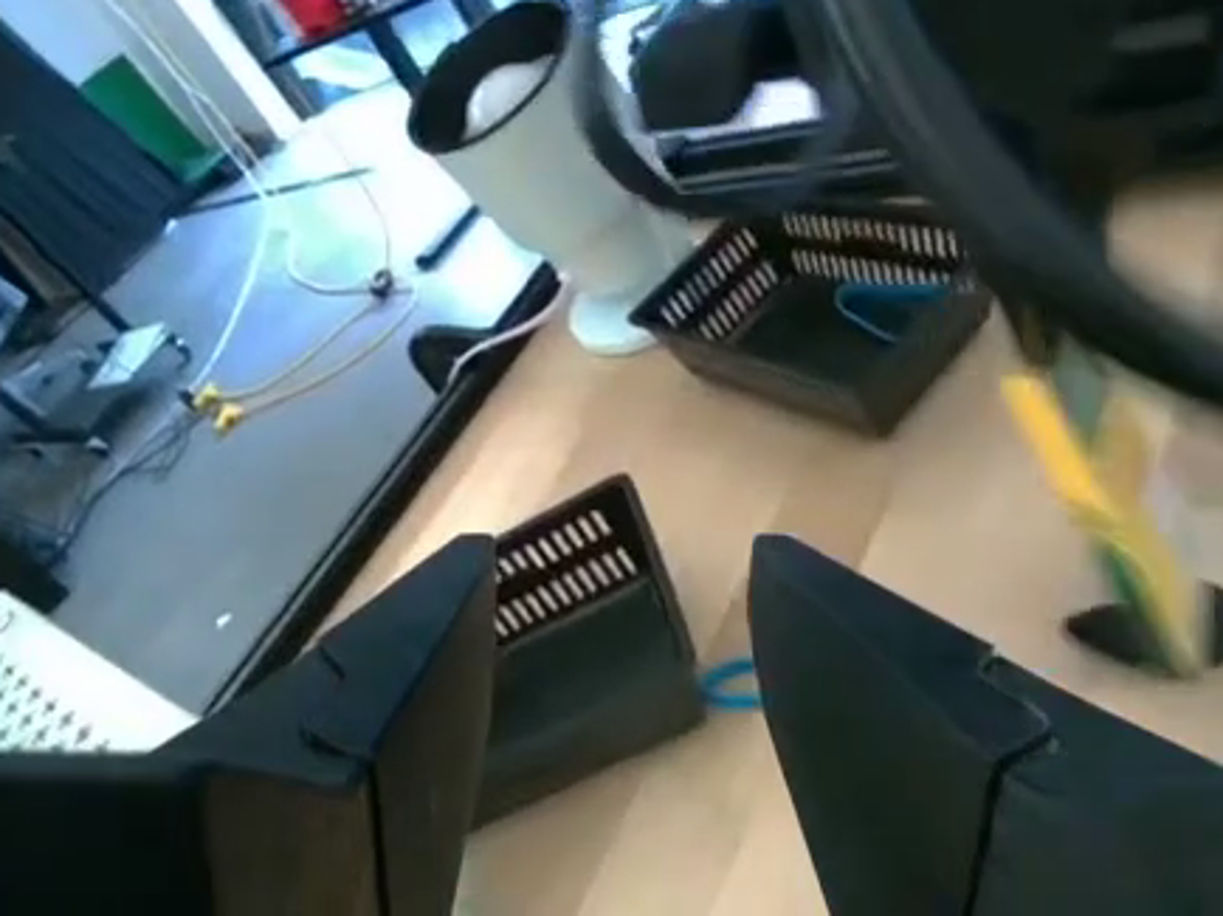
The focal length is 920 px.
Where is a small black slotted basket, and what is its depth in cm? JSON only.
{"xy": [593, 638], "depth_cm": 41.7}
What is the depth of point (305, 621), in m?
0.524
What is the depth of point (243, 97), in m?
4.618
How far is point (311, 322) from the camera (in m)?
3.131
